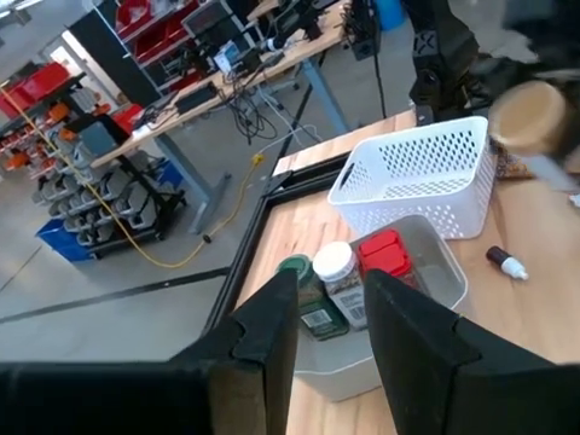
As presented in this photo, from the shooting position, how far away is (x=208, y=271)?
7.911ft

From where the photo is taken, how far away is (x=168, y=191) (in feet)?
10.803

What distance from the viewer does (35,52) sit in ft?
14.748

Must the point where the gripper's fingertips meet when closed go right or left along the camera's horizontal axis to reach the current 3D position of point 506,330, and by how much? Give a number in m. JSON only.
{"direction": "right", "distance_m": 0.196}

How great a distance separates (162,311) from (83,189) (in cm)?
122.5

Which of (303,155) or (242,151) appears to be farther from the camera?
(242,151)

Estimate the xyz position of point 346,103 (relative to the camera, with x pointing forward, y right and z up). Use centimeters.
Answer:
(312.1, 44.9, 91.1)

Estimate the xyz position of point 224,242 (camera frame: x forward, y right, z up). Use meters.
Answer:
(2.569, -0.430, -0.162)

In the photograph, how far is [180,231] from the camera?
119.29 inches

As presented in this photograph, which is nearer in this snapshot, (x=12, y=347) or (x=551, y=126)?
(x=551, y=126)

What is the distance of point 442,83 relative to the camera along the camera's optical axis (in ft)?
1.797

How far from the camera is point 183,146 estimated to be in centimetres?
453.6

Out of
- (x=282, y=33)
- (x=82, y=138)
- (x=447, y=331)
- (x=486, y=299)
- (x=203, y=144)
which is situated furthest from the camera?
(x=203, y=144)

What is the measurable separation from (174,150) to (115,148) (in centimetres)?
43.5

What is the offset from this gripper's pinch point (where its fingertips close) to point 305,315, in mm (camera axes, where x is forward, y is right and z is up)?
(336, 5, -92)

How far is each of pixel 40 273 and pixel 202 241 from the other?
7.573 feet

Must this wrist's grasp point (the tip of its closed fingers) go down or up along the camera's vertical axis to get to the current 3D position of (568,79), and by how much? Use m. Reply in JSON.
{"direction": "up", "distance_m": 0.134}

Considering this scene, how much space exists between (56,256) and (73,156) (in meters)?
1.900

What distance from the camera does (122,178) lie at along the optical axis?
2930 millimetres

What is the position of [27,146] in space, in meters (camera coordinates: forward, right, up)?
(2.903, -1.937, 0.521)

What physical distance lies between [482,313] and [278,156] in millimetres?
2762

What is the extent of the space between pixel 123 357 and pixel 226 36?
2882mm

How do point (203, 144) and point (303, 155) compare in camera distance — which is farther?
point (203, 144)

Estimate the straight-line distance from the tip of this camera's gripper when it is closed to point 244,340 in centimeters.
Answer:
4.7

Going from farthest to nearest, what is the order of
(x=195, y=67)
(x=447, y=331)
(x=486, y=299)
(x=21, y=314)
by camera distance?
1. (x=21, y=314)
2. (x=195, y=67)
3. (x=486, y=299)
4. (x=447, y=331)

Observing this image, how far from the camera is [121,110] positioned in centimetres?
267.3

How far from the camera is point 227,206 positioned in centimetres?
292.9
